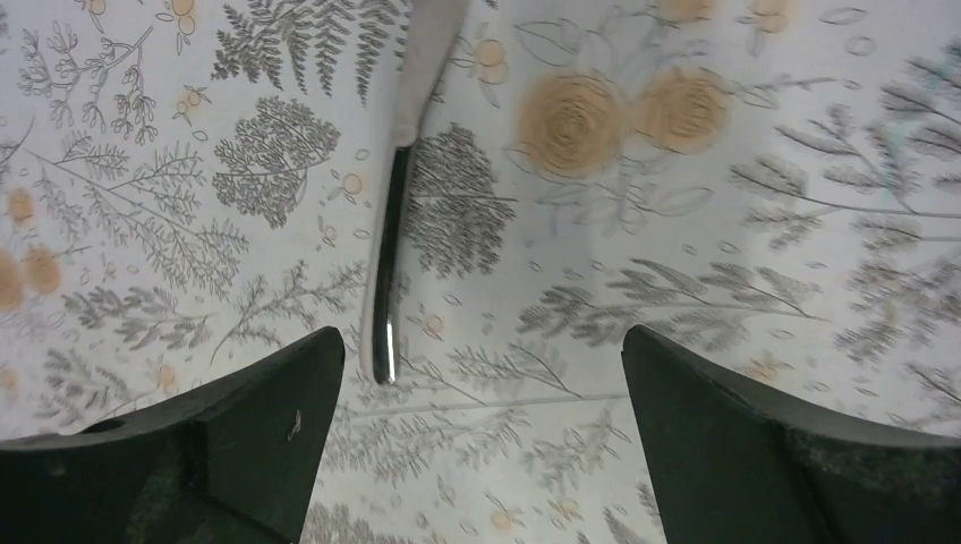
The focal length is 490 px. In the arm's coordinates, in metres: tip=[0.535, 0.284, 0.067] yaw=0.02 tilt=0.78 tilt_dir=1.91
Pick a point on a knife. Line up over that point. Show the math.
Knife: pixel (435, 23)
Where the gripper would land: (526, 302)
Gap right in the image: about -0.036 m
Gap up in the image: about 0.112 m
Image right, in the arm's axes = (cos(yaw), sin(yaw)) = (cos(0.02), sin(0.02)) = (1.000, 0.020)
Image up, in the arm's axes = (-sin(yaw), cos(yaw)) = (-0.020, 1.000)
Move = gap right * image right + gap up * image up = -0.036 * (1.000, 0.020) + 0.112 * (-0.020, 1.000) = (-0.038, 0.111) m
New position = tip + move = (0.535, 0.284) + (-0.038, 0.111) = (0.497, 0.395) m
Length of the move = sqrt((-0.038)^2 + 0.111^2) = 0.117 m
Lined up to begin with (within 0.02 m)? 0.117 >= 0.02, so no
